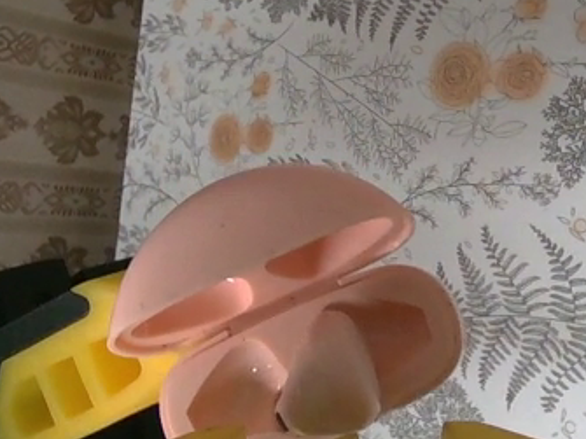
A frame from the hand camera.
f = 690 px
which bigger the case lid vs the earbud at (333, 390) = case lid
true width of the earbud at (333, 390) (inches) = 0.5
width (the case lid) (inches) = 0.8
distance the earbud at (333, 390) to the case lid at (270, 233) (inches) = 0.9
the case lid observed depth (inches) = 3.6
